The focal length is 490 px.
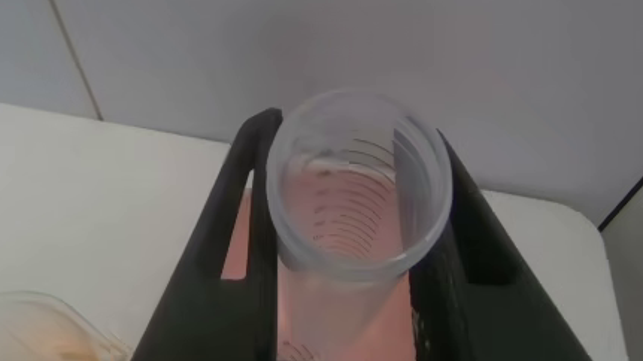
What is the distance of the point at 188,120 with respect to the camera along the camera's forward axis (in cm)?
36.9

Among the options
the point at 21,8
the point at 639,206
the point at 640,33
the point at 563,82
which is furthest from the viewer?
the point at 639,206

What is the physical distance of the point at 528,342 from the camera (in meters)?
0.069

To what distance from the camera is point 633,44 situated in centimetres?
26.1

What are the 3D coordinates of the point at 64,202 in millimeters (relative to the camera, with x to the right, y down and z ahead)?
(-185, 16, 340)

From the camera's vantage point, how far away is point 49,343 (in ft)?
0.918

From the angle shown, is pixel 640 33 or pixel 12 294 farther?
pixel 12 294

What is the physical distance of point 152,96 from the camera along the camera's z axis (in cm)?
35.6

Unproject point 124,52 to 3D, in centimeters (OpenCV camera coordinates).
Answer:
(-13.7, -8.9, 32.6)

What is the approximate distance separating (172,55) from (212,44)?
0.112 feet

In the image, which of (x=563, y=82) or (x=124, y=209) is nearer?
(x=563, y=82)

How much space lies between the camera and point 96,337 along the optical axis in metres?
0.283

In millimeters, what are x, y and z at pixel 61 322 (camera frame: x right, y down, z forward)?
(-156, 86, 288)

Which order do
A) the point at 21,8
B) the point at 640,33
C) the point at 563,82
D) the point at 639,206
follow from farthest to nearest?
the point at 639,206
the point at 21,8
the point at 563,82
the point at 640,33

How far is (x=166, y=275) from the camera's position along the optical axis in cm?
31.0

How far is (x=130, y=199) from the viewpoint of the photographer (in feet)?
1.131

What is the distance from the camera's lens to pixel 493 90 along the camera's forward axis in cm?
29.9

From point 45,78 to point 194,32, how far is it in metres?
0.148

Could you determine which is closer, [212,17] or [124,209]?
[212,17]

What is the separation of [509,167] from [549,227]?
0.164ft

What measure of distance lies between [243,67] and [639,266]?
0.321 metres

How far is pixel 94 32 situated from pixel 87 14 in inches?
0.54

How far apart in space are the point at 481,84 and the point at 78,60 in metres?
0.281
